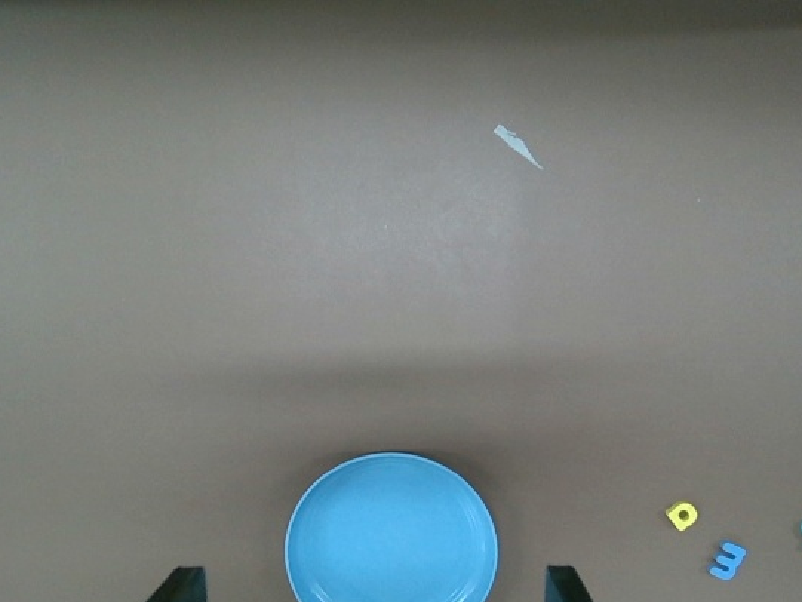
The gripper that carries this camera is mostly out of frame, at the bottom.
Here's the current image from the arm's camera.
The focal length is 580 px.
1. how far from the blue plate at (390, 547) are the gripper tips right now
(in cm)
~40.5 cm
